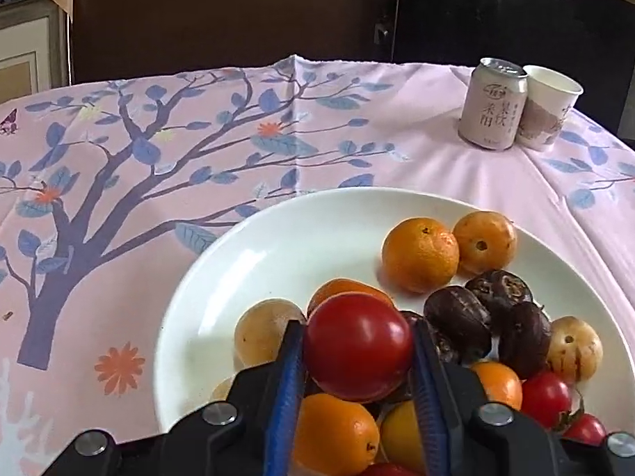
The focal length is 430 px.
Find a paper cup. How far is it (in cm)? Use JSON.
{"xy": [553, 92], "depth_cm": 41.1}
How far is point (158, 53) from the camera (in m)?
0.962
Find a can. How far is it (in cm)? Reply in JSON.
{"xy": [491, 110], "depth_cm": 42.4}
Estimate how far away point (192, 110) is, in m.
0.438
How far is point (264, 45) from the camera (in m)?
1.044
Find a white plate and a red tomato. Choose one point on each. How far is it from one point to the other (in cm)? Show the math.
White plate: at (301, 243), depth ≈ 27.1 cm
Red tomato: at (355, 340), depth ≈ 10.6 cm
Offset across the image ≈ 3.9 cm
Depth offset = 27.1 − 10.6 = 16.5 cm
Distance = √(offset across the image² + depth offset²) = √(3.9² + 16.5²) = 17.0 cm
